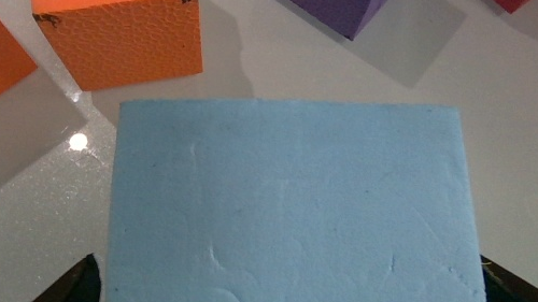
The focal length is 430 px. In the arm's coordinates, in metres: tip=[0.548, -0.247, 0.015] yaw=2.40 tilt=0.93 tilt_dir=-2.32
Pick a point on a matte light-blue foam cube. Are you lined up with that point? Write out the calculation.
Matte light-blue foam cube: at (289, 261)
Going straight down, the gripper lands at: (262, 251)
Gap right in the picture ≈ 0.000 m
Gap up in the picture ≈ -0.008 m
Picture right, in the arm's axes = (cos(yaw), sin(yaw)) = (cos(2.40), sin(2.40)) = (-0.737, 0.675)
Picture up, in the arm's axes = (-sin(yaw), cos(yaw)) = (-0.675, -0.737)
Move = gap right × picture right + gap up × picture up = 0.000 × (-0.737, 0.675) + (-0.008) × (-0.675, -0.737) = (0.005, 0.006) m
Goal = tip + move = (0.548, -0.247) + (0.005, 0.006) = (0.553, -0.241) m
Length of the move = √(0.005² + 0.006²) = 0.008 m
Lined up (within 0.02 m)? 0.008 < 0.02, so yes
